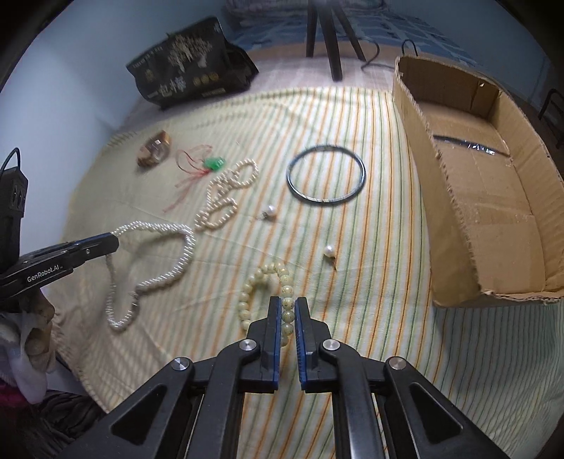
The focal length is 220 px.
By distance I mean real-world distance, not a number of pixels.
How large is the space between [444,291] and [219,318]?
16.3 centimetres

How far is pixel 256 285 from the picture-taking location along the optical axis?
0.536 feet

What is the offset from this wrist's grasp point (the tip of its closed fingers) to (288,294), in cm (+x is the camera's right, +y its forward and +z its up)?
(0.2, 1.8, 0.3)

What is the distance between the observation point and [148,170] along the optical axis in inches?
10.20

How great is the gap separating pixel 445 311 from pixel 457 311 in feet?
0.038

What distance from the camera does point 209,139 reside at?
245 mm

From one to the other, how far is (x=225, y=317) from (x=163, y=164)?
23.0 cm

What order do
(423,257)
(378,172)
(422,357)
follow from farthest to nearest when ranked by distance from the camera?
(378,172) > (423,257) > (422,357)

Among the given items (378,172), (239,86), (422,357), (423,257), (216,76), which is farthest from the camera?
(239,86)

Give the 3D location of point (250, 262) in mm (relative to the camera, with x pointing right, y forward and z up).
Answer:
(-26, 171, -13)

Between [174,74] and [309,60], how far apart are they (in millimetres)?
246

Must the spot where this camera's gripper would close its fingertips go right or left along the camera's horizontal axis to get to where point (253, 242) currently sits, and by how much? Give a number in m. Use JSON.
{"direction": "left", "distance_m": 0.025}

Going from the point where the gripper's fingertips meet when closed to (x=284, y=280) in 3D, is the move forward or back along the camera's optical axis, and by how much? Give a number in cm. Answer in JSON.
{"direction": "forward", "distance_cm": 2.4}

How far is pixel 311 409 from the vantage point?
0.122 meters

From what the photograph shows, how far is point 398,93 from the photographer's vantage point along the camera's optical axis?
0.148m

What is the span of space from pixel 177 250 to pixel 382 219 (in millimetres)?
187

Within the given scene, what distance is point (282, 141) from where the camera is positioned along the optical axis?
0.212m

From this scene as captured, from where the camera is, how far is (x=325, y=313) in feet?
0.478

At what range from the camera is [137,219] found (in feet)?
0.745

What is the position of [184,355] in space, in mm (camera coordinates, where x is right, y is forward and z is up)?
(-85, 156, -95)

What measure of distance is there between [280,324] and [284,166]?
0.151 meters

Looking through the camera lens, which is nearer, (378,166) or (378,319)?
(378,319)

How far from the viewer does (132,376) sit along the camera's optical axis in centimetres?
15.9

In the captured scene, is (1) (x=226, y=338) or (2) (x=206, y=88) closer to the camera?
(1) (x=226, y=338)

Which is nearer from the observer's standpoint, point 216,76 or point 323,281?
point 323,281

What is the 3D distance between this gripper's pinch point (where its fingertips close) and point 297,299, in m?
0.014

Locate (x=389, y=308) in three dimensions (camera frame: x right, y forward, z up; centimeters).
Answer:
(7.4, 13.4, -4.4)
